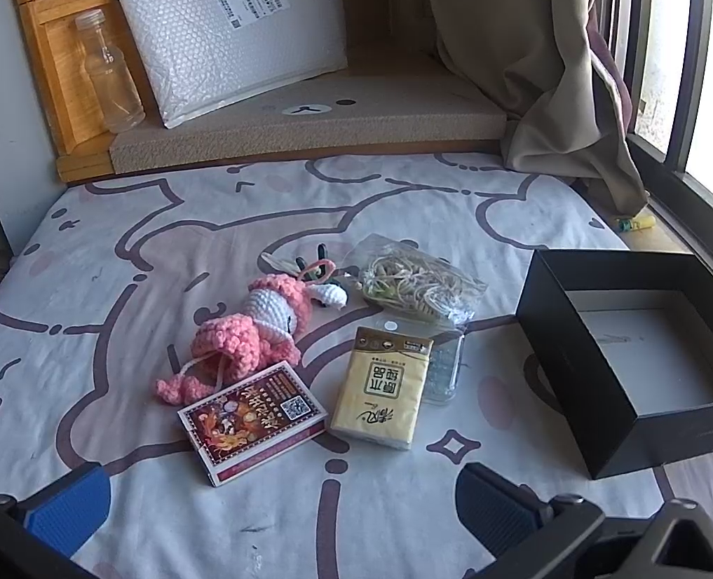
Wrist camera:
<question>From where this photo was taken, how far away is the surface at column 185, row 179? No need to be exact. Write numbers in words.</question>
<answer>six hundred forty-one millimetres</answer>
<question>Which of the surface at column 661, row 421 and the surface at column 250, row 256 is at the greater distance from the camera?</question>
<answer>the surface at column 250, row 256</answer>
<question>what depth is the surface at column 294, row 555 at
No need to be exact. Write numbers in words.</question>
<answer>two hundred seventy-seven millimetres</answer>
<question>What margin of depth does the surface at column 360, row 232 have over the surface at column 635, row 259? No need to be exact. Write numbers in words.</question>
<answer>one hundred twenty millimetres</answer>
